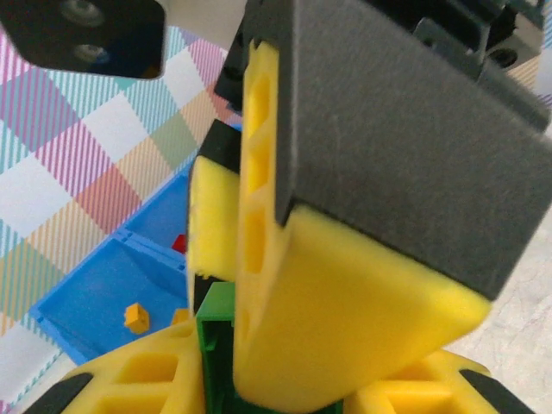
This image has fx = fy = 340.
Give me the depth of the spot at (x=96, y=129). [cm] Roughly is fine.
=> The depth is 55 centimetres.
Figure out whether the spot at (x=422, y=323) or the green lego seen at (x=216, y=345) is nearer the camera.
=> The spot at (x=422, y=323) is the nearer one.
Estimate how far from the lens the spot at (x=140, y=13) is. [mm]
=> I'd say 100 millimetres.
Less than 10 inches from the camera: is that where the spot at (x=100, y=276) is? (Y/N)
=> N.
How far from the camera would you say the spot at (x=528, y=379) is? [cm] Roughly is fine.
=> Estimated at 33 centimetres.
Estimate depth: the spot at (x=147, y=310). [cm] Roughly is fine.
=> The depth is 53 centimetres.
